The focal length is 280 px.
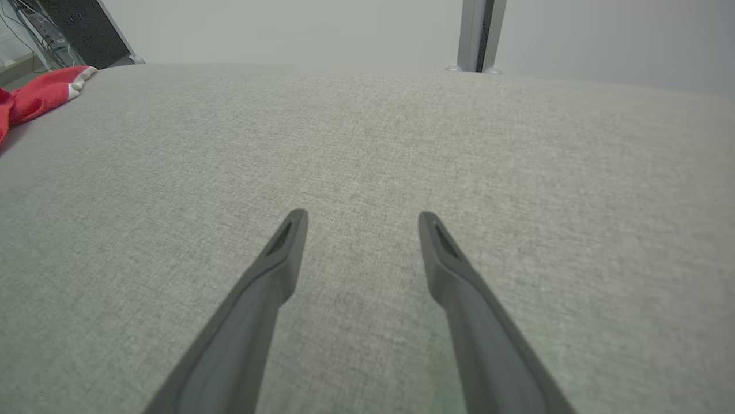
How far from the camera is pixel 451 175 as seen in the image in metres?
0.15

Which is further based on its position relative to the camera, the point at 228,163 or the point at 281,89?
the point at 281,89

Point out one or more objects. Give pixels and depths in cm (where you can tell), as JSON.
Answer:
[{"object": "grey post", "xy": [475, 33], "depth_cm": 46.4}, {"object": "garment", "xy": [39, 96]}]

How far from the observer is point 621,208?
0.12 m

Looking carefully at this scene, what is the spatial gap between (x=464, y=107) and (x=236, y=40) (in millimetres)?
685

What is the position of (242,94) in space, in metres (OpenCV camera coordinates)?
(-0.115, -0.103, 0.255)

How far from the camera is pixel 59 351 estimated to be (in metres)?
0.11

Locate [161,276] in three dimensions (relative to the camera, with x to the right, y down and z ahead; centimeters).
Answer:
(-9.5, 3.2, 12.7)

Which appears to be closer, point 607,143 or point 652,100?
point 607,143

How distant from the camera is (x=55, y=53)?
141.8 centimetres

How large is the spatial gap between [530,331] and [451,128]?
12.6 centimetres

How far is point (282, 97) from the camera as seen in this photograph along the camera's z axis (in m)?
0.24

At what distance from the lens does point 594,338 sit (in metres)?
0.09

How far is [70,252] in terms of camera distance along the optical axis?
14.5cm

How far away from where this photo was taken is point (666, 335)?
90 mm

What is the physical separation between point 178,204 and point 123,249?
0.03 metres

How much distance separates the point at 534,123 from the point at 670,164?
7.1 centimetres

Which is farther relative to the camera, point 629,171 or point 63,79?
point 63,79
